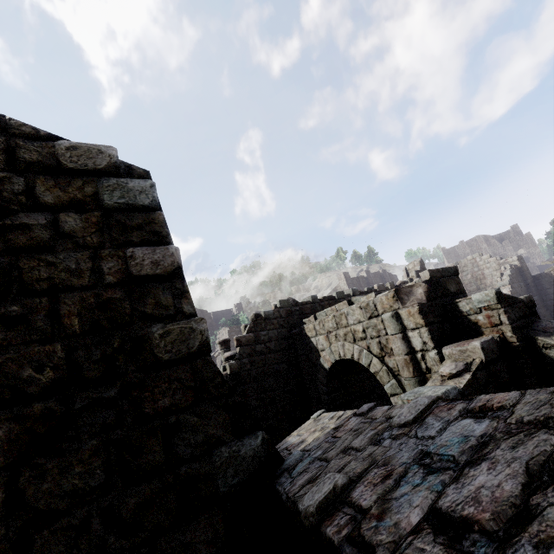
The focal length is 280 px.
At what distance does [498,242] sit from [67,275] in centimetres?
9921

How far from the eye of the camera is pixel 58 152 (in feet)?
10.6

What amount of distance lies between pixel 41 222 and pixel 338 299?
36.4ft

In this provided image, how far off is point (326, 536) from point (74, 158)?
167 inches

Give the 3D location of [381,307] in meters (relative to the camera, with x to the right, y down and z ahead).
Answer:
(2.65, 0.78, 7.04)

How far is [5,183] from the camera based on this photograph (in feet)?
9.53

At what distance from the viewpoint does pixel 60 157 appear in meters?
3.20

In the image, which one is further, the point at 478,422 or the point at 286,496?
the point at 286,496

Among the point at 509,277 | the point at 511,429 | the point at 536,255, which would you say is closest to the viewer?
the point at 511,429

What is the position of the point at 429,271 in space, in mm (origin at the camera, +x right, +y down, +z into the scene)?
(3702, -136, 6711)

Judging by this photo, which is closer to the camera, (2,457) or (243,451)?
(2,457)

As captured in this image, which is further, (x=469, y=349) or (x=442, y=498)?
(x=469, y=349)

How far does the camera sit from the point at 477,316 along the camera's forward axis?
5918 millimetres

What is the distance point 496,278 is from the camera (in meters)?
25.7

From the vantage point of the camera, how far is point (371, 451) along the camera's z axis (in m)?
2.05

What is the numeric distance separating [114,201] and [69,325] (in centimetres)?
150

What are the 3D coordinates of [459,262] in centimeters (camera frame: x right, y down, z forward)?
(1853, -145, 2817)

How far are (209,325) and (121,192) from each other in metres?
50.5

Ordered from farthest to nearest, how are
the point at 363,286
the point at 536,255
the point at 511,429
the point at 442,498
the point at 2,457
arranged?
the point at 536,255
the point at 363,286
the point at 2,457
the point at 511,429
the point at 442,498

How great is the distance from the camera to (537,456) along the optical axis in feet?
3.56

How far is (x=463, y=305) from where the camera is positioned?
20.2 ft

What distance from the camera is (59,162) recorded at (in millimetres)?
3191

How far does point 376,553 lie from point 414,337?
5849mm
